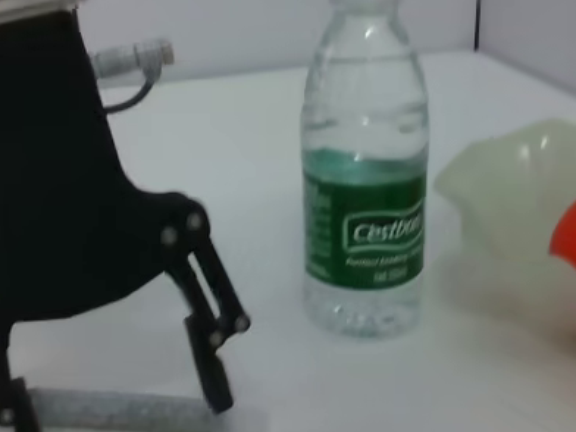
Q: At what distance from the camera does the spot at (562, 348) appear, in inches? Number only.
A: 16.6
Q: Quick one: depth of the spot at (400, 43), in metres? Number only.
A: 0.388
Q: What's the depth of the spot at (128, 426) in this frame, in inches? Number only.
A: 14.7
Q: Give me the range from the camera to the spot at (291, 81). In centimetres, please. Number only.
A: 82.7
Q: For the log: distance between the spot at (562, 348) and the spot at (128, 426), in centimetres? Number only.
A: 20.2
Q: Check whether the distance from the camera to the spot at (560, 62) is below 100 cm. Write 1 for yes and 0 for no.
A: 1
